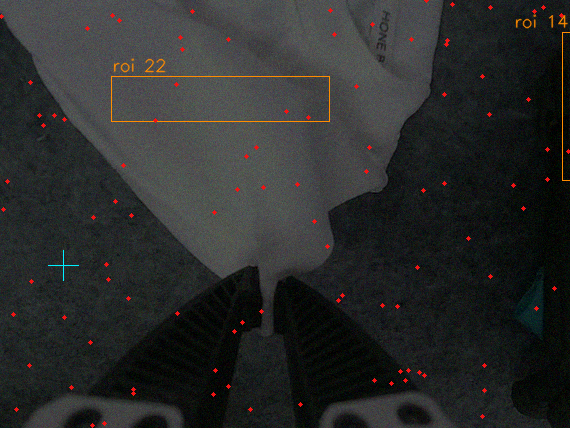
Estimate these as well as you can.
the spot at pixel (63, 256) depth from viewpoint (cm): 17.6
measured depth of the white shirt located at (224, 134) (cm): 14.4
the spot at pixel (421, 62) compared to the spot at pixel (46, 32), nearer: spot at pixel (46, 32)
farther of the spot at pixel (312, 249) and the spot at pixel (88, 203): spot at pixel (88, 203)
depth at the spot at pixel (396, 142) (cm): 17.5
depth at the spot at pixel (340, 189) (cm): 15.3
